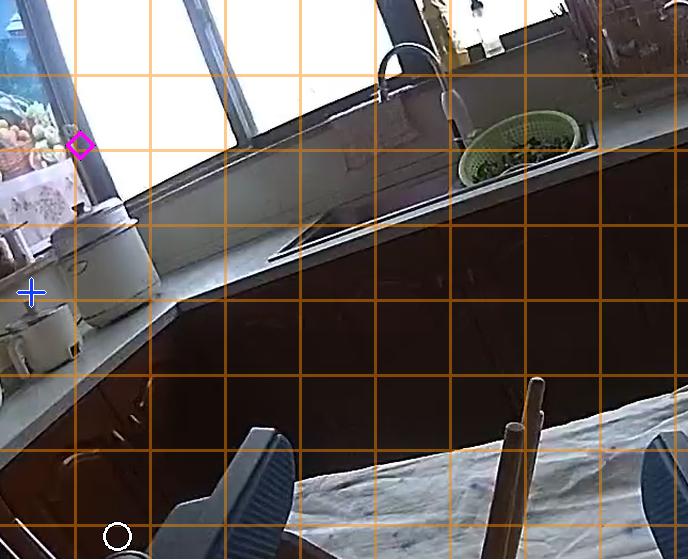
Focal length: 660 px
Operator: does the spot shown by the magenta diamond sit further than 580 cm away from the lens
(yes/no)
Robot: No.
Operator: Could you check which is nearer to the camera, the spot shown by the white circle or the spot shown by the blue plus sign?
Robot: spot shown by the white circle
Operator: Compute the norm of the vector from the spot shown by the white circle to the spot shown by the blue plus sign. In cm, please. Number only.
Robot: 94
